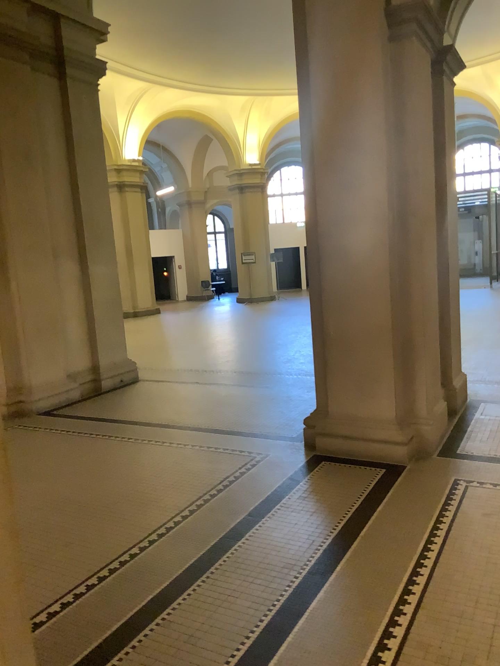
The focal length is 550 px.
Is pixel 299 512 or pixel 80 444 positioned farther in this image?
pixel 80 444

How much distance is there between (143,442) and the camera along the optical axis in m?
4.89

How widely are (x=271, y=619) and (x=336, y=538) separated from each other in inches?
28.8

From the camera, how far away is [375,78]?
3.89 meters

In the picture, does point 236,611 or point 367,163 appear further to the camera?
point 367,163

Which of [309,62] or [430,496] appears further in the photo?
[309,62]

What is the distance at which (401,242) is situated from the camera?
13.2 feet

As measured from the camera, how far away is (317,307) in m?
4.30

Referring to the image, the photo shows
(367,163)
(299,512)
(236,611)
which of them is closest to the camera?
(236,611)

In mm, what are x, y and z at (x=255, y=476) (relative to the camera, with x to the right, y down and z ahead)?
(46, 1083, 3982)

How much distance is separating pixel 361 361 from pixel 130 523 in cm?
201

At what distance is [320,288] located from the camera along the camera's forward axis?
14.0ft

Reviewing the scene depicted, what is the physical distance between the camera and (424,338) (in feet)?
13.7

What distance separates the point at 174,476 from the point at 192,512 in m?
0.65

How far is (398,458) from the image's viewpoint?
13.2 ft

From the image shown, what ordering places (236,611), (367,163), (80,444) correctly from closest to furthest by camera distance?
(236,611) → (367,163) → (80,444)

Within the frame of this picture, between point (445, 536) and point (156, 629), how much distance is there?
1.57m

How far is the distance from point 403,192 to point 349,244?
0.53m

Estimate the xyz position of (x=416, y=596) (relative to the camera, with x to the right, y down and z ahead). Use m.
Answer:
(0.75, 1.21, 2.47)

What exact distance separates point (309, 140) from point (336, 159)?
256 mm

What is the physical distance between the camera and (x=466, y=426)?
4.64m

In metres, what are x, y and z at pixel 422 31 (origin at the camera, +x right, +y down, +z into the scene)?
(1.28, -2.19, 4.11)

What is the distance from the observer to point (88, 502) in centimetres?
374
